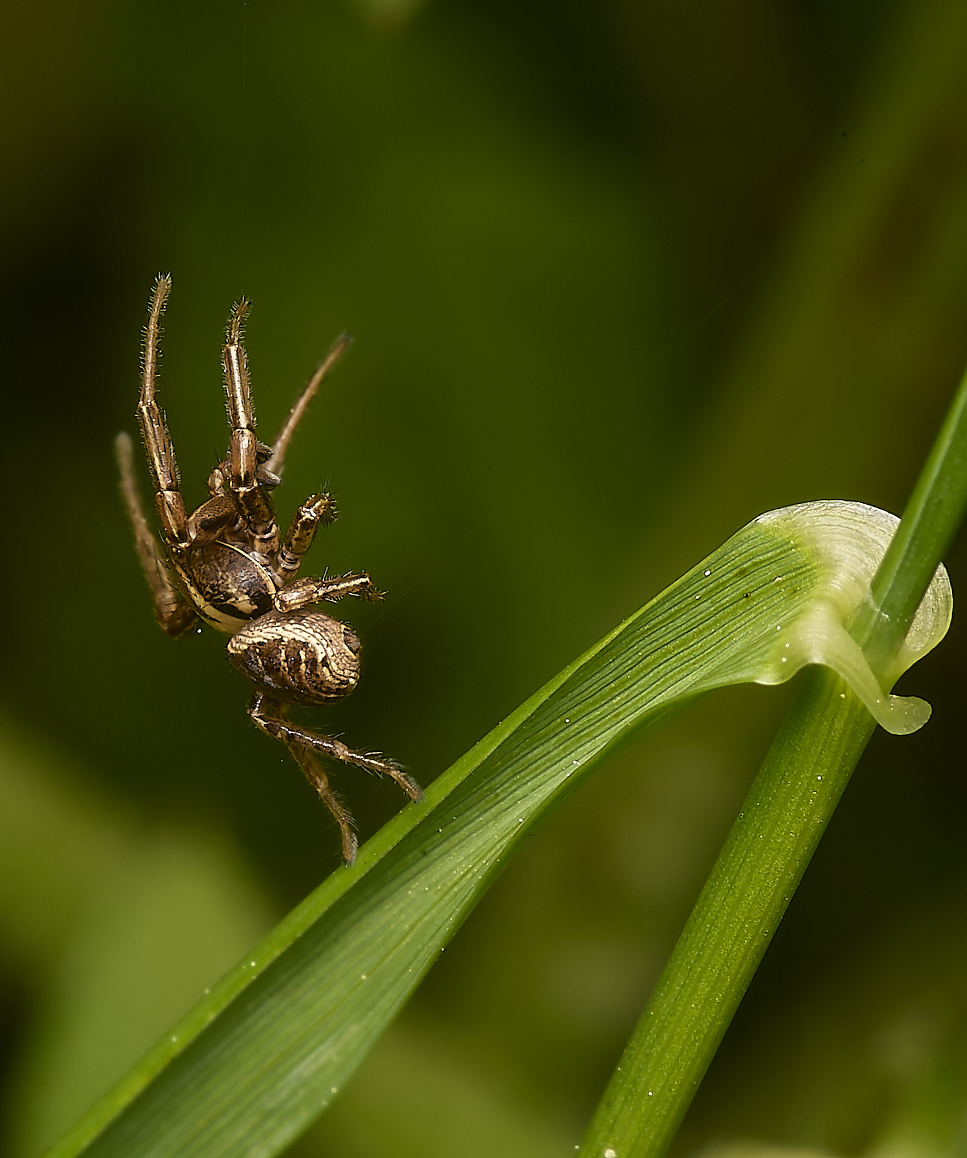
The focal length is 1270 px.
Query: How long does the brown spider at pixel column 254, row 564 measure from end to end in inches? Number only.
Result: 0.6
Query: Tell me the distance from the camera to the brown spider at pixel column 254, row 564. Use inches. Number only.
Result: 1.3
